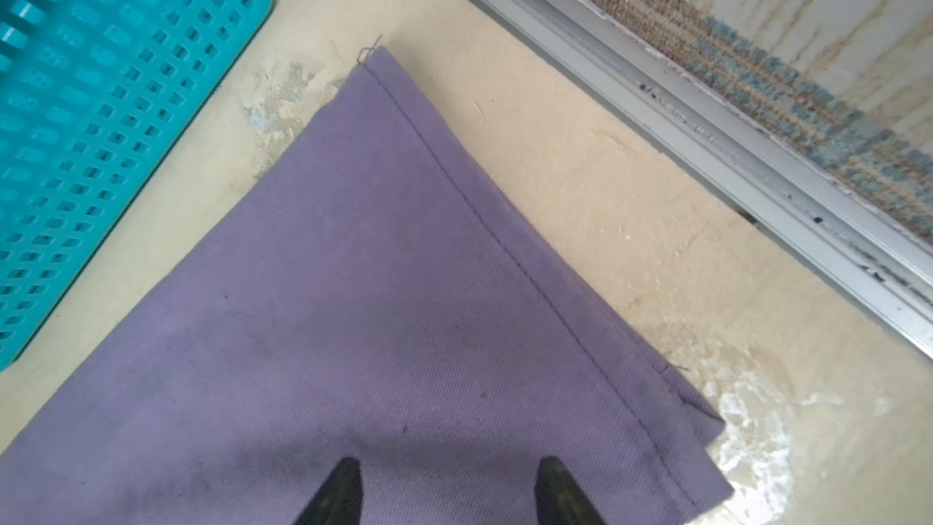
> Tell me whether the turquoise plastic basket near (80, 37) sits left of the fingers. Yes or no?
yes
> The cloth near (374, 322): nearer than 4 cm to the end effector's fingertips? Yes or no?
no
> how far till the fingertips are even with the turquoise plastic basket
Give it in cm. Number only.
11.8
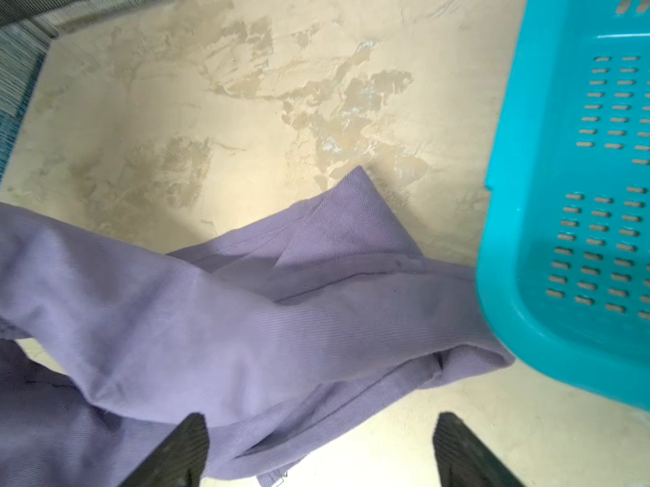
> Tell me whether the turquoise plastic basket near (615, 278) sits left of the fingers. Yes or no?
no
> how far till the fingertips are even with the turquoise plastic basket
Give it in cm. Number only.
10.3
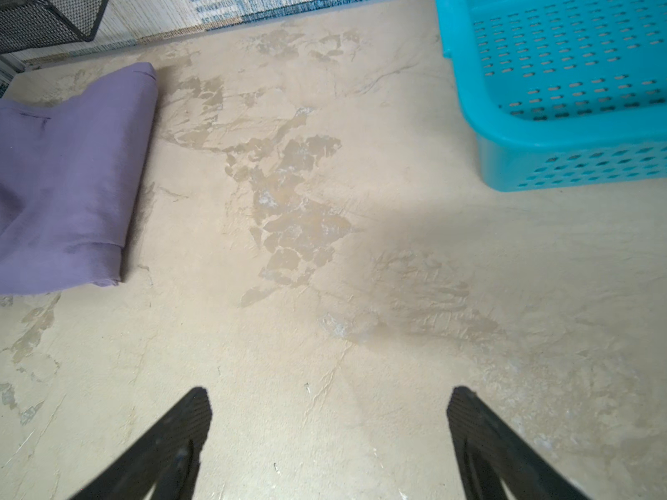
> Tell me whether the turquoise plastic basket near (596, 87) sits left of the fingers. Yes or no?
no
> how far till the fingertips are even with the turquoise plastic basket
Give it in cm. Number only.
19.6
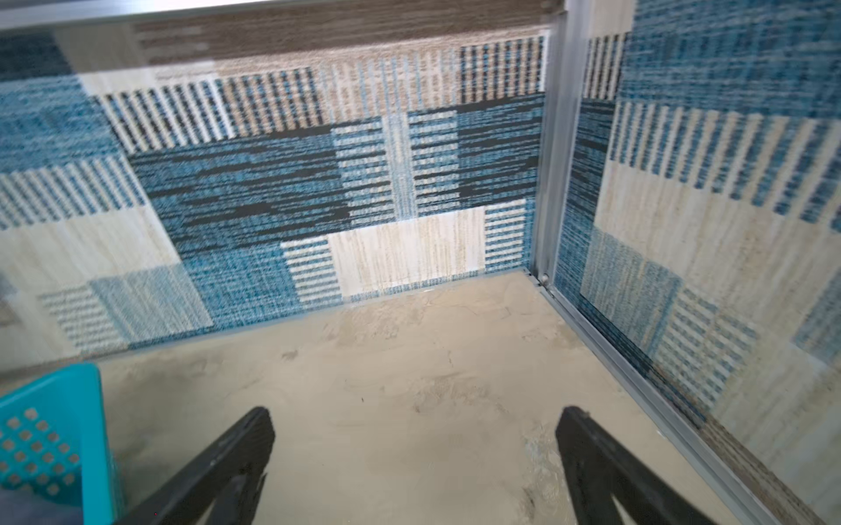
> Tell me whether the turquoise plastic basket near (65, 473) sits left of the fingers. Yes or no?
yes
> how far till the fingertips are even with the turquoise plastic basket
Give it in cm. Number only.
9.9
